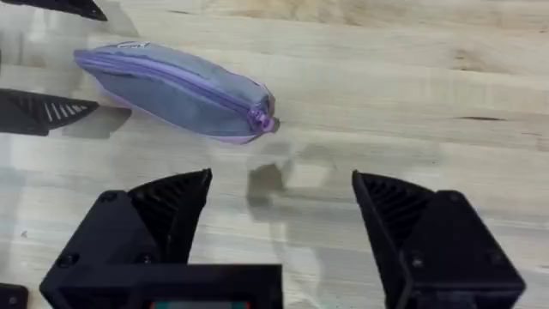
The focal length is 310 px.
Measured across, the bag comes to 8.0 centimeters.
A ruler laid along the bag would read about 21.1 centimeters.
The bag sits 32.4 centimeters from the camera.
